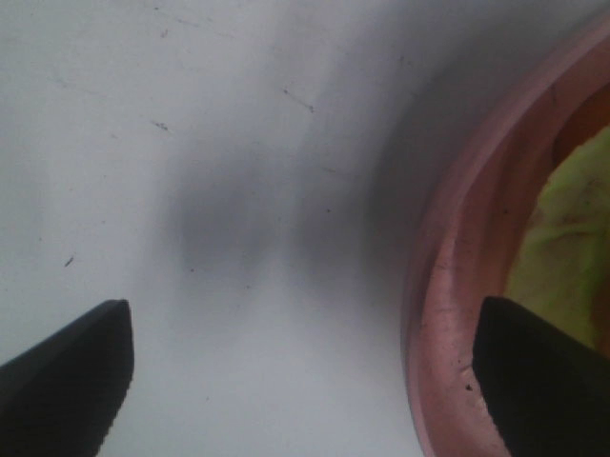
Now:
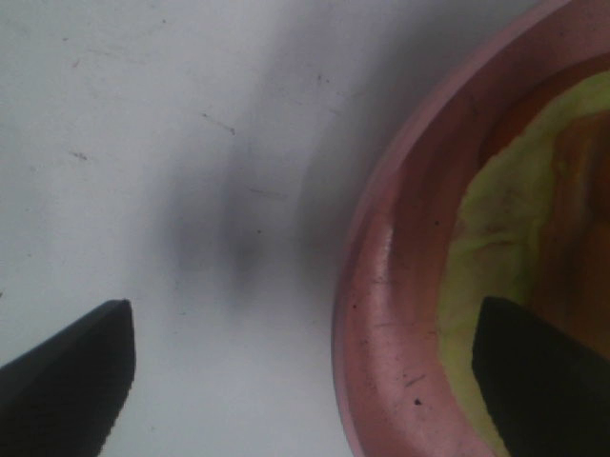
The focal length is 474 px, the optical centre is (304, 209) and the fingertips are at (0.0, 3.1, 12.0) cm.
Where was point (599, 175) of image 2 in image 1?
out of view
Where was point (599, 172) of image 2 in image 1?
out of view
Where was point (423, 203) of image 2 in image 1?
[497, 190]
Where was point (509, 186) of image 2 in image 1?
[592, 176]
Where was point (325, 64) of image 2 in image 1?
[408, 45]
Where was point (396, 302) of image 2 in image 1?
[458, 288]
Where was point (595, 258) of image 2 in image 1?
out of view
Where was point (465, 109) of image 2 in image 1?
[547, 98]
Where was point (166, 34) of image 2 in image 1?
[256, 9]
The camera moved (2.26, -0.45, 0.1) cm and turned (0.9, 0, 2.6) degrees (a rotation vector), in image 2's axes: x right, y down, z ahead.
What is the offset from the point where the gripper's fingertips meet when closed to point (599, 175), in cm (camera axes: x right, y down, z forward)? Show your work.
Same point in image 1: out of view, so can't triangulate
Estimated depth: about 11.8 cm
Right of the camera = (x - centre x) * depth / focal length = (599 - 304) * 11.8 / 474 = 7.3 cm
Down from the camera = (y - centre y) * depth / focal length = (175 - 209) * 11.8 / 474 = -0.8 cm
From the fingertips = (right, down, depth) - fingertips = (7.3, -0.8, 11.8) - (0.0, 3.1, 12.0) = (7.3, -3.9, -0.2) cm
If I closed now, would that point be between the fingertips? no
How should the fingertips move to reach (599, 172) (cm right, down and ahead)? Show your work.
Same point in image 1: out of view, so can't triangulate
Estimated depth: about 11.9 cm
Right of the camera = (x - centre x) * depth / focal length = (599 - 304) * 11.9 / 474 = 7.4 cm
Down from the camera = (y - centre y) * depth / focal length = (172 - 209) * 11.9 / 474 = -0.9 cm
From the fingertips = (right, down, depth) - fingertips = (7.4, -0.9, 11.9) - (0.0, 3.1, 12.0) = (7.4, -4.0, -0.1) cm
If I closed now, would that point be between the fingertips? no
